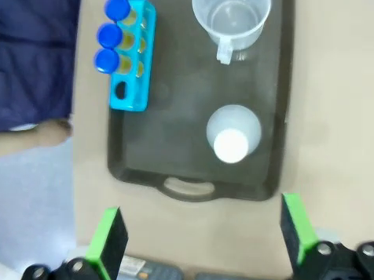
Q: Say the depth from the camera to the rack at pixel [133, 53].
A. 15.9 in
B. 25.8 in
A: A. 15.9 in
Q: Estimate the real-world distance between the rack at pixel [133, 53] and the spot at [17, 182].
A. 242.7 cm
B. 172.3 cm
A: B. 172.3 cm
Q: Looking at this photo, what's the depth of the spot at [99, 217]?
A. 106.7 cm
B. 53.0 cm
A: B. 53.0 cm
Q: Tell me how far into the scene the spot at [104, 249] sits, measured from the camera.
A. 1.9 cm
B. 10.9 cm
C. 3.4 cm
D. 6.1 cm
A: B. 10.9 cm
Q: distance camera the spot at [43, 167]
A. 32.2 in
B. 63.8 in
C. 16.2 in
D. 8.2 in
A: B. 63.8 in
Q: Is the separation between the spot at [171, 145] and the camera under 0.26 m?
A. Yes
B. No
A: B. No
